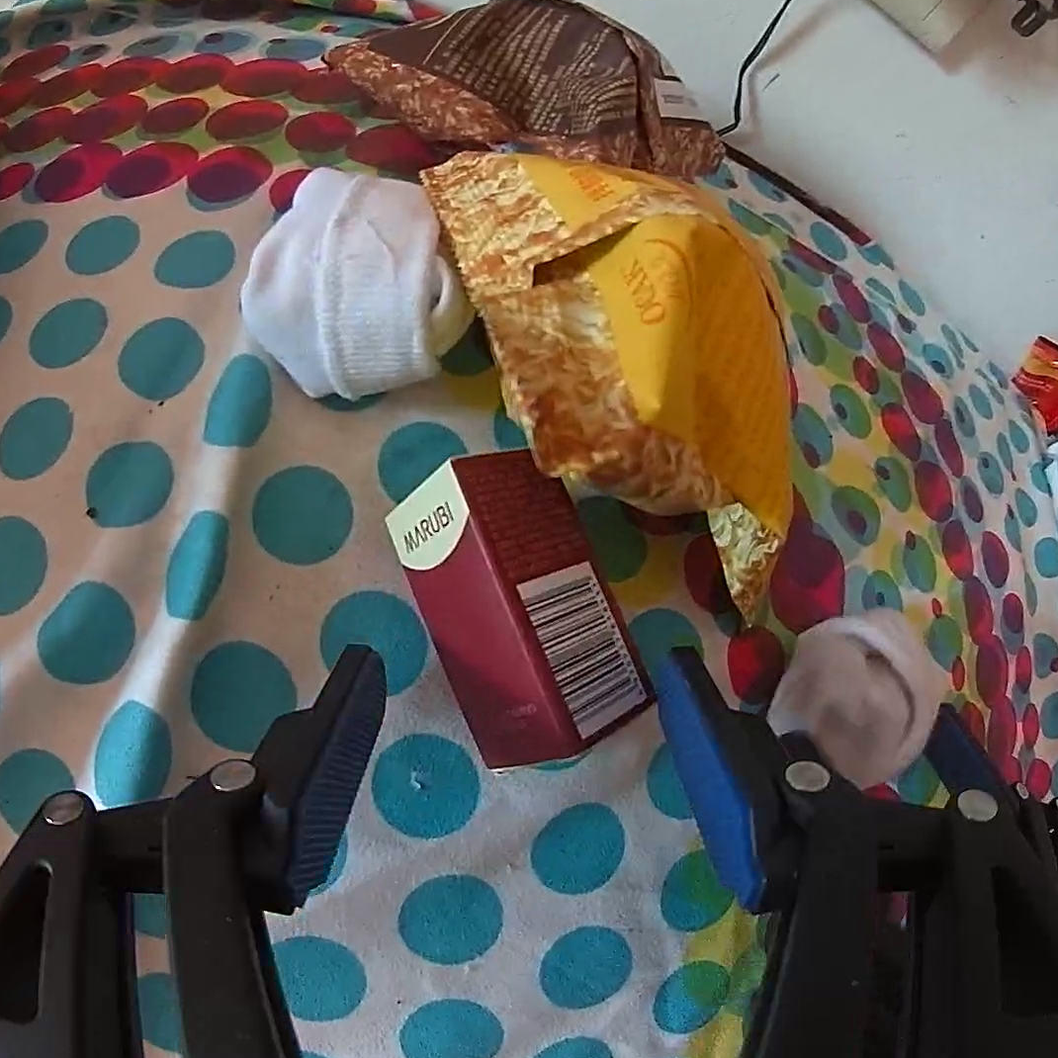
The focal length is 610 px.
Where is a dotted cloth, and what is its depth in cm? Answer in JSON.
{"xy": [85, 564], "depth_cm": 11.3}
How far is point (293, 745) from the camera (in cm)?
8.1
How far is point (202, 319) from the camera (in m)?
0.143
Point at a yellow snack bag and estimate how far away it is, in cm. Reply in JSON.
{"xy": [649, 336], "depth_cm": 7.9}
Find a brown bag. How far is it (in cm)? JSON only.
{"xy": [530, 69], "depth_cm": 16.4}
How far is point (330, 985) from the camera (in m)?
0.098
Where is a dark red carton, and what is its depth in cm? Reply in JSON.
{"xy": [520, 603], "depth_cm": 11.2}
